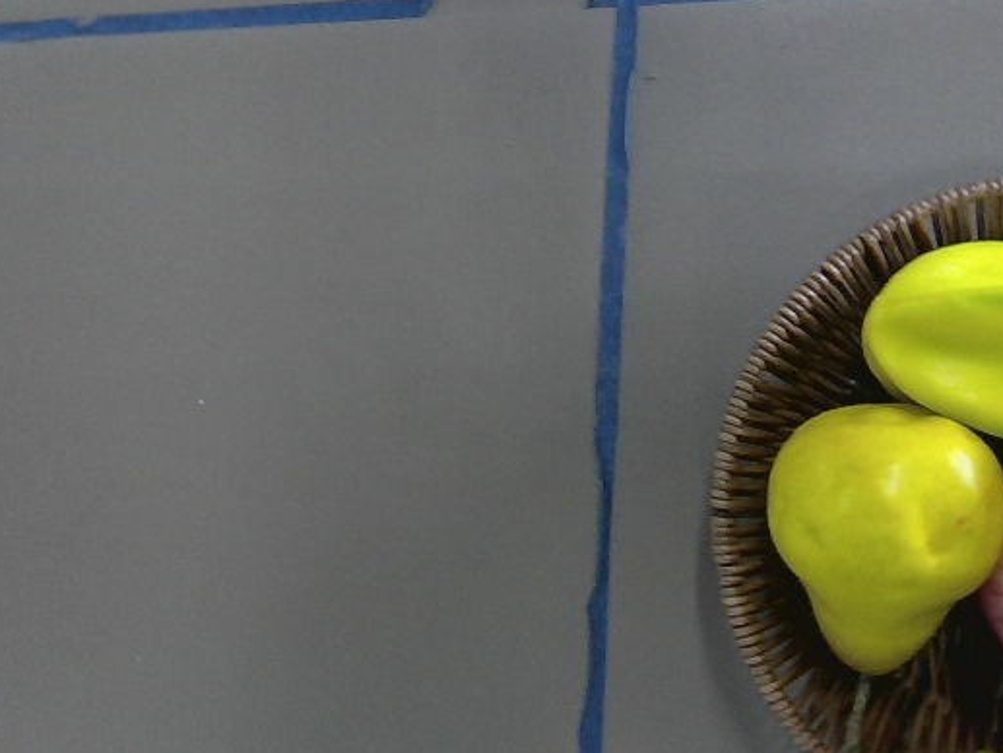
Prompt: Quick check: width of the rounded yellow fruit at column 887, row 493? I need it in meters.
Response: 0.070 m

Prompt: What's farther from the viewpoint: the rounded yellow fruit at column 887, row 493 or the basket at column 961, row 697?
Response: It would be the basket.

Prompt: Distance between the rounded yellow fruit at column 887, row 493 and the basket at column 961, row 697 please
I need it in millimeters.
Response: It's about 111 mm.

